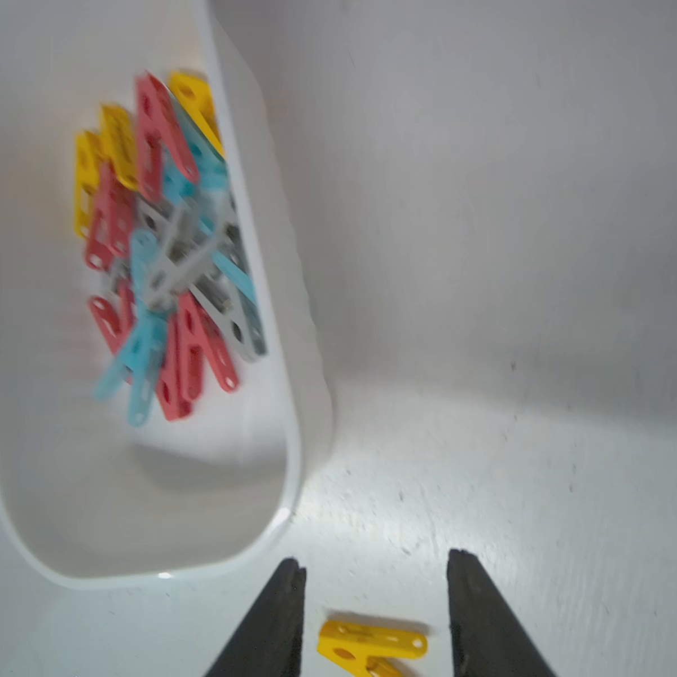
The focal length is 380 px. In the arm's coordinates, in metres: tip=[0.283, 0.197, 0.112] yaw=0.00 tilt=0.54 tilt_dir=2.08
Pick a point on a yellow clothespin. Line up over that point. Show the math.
Yellow clothespin: pixel (356, 647)
Where the gripper would land: (398, 460)
Offset right in the image ≈ -0.019 m
Offset up in the image ≈ -0.084 m
Image right, in the arm's axes = (cos(yaw), sin(yaw)) = (cos(0.00), sin(0.00)) = (1.000, 0.000)
Image up, in the arm's axes = (-sin(yaw), cos(yaw)) = (0.000, 1.000)
Move = offset right × image right + offset up × image up = -0.019 × (1.000, 0.000) + (-0.084) × (0.000, 1.000) = (-0.019, -0.084) m
Goal = tip + move = (0.283, 0.197) + (-0.019, -0.084) = (0.264, 0.113) m
Distance to move = √((-0.019)² + (-0.084)²) = 0.086 m
Lined up before the move (within 0.02 m)? 0.086 ≥ 0.02, so no
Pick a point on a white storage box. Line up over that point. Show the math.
White storage box: pixel (123, 504)
Where the gripper would land: (398, 460)
Offset right in the image ≈ -0.140 m
Offset up in the image ≈ -0.026 m
Image right, in the arm's axes = (cos(yaw), sin(yaw)) = (cos(0.00), sin(0.00)) = (1.000, 0.000)
Image up, in the arm's axes = (-sin(yaw), cos(yaw)) = (0.000, 1.000)
Move = offset right × image right + offset up × image up = -0.140 × (1.000, 0.000) + (-0.026) × (0.000, 1.000) = (-0.140, -0.026) m
Goal = tip + move = (0.283, 0.197) + (-0.140, -0.026) = (0.143, 0.171) m
Distance to move = √((-0.140)² + (-0.026)²) = 0.142 m
Lined up before the move (within 0.02 m)? 0.142 ≥ 0.02, so no
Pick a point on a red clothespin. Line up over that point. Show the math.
Red clothespin: pixel (157, 121)
Where the gripper would land: (398, 460)
Offset right in the image ≈ -0.118 m
Offset up in the image ≈ 0.157 m
Image right, in the arm's axes = (cos(yaw), sin(yaw)) = (cos(0.00), sin(0.00)) = (1.000, 0.000)
Image up, in the arm's axes = (-sin(yaw), cos(yaw)) = (0.000, 1.000)
Move = offset right × image right + offset up × image up = -0.118 × (1.000, 0.000) + 0.157 × (0.000, 1.000) = (-0.118, 0.157) m
Goal = tip + move = (0.283, 0.197) + (-0.118, 0.157) = (0.165, 0.354) m
Distance to move = √((-0.118)² + 0.157²) = 0.196 m
Lined up before the move (within 0.02 m)? 0.196 ≥ 0.02, so no
